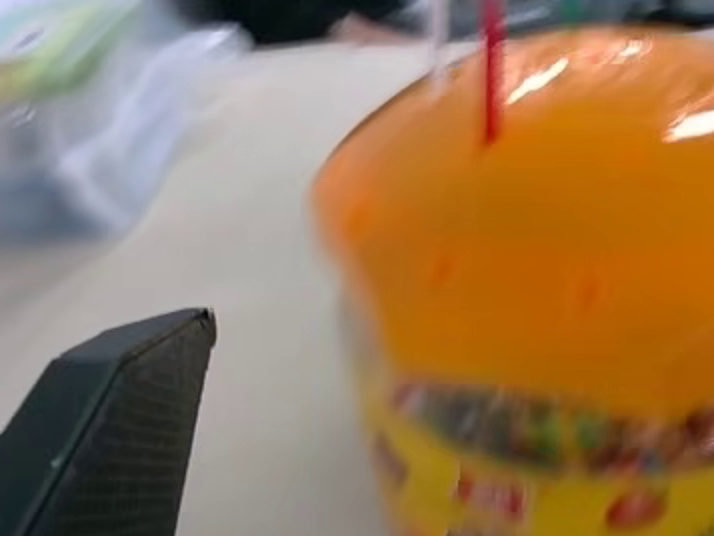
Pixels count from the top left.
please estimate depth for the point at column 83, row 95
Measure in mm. ~569 millimetres
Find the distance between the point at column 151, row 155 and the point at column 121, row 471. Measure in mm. ~589 millimetres
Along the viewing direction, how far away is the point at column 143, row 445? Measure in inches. ~3 inches
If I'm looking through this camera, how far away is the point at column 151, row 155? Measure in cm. ~64 centimetres
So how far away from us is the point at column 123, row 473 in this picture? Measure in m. ~0.07 metres
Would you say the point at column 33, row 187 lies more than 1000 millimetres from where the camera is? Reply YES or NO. NO
